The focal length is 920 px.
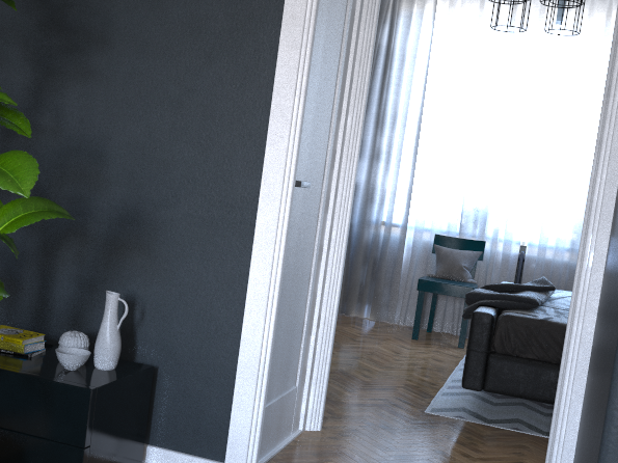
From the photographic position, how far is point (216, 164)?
3258mm

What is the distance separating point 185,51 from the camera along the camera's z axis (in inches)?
129

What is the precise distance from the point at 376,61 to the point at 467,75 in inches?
30.2

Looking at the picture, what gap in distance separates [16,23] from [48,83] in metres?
0.27

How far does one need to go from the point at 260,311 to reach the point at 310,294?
0.77 m

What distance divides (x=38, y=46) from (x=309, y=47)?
1.06 meters

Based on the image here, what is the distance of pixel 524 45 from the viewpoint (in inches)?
290

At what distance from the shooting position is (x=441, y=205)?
24.8 ft

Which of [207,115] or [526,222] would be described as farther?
[526,222]

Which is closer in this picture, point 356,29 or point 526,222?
point 356,29

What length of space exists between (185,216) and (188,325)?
39 centimetres

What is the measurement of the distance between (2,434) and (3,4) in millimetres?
1638

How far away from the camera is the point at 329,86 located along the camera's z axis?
379cm

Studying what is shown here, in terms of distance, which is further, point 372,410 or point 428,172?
point 428,172

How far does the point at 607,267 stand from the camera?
2734mm

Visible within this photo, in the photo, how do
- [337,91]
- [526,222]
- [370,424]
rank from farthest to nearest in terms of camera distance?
[526,222] → [370,424] → [337,91]

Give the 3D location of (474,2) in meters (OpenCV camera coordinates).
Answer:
(1.32, -1.83, 7.50)

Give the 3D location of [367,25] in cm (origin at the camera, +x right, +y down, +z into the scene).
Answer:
(25, -89, 403)

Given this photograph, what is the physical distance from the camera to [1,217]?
233 centimetres

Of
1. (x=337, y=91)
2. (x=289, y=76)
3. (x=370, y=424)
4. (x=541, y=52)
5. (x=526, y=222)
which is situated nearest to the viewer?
(x=289, y=76)

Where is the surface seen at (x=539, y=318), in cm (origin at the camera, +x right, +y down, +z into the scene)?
(118, 45, 481)

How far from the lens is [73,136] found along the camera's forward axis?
11.2 feet

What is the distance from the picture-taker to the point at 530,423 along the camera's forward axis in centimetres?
488
